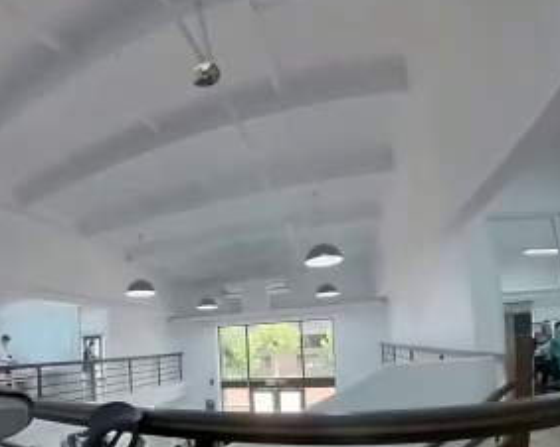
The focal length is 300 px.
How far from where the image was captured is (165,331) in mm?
5533

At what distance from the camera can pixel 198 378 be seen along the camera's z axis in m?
5.500

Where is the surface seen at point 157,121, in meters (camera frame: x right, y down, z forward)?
(-1.368, -1.253, 3.404)

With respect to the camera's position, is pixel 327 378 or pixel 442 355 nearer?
pixel 442 355

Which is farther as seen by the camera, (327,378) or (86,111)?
(327,378)

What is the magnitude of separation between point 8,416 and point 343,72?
365.5 cm

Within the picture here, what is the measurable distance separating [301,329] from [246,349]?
1.287 metres

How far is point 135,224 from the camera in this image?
4.951m

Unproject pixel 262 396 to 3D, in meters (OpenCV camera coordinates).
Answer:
(-0.270, 3.600, 5.591)

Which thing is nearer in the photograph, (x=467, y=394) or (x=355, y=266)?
(x=467, y=394)

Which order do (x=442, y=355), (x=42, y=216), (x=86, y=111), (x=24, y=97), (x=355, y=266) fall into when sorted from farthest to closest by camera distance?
(x=355, y=266) → (x=42, y=216) → (x=442, y=355) → (x=86, y=111) → (x=24, y=97)

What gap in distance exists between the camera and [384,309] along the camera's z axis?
636.8 cm

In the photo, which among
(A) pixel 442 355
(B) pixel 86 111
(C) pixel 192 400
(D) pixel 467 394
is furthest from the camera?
(C) pixel 192 400

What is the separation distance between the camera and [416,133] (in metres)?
3.373

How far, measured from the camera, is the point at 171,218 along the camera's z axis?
202.39 inches

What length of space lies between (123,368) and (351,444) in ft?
18.213

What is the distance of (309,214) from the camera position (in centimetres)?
574.6

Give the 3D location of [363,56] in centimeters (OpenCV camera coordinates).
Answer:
(85.1, -168.6, 305.2)

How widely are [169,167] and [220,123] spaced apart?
44.33 inches

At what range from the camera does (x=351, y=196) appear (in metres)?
5.341

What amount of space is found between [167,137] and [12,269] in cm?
345.0

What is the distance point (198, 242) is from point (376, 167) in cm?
342.1

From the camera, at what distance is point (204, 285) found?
6286 mm
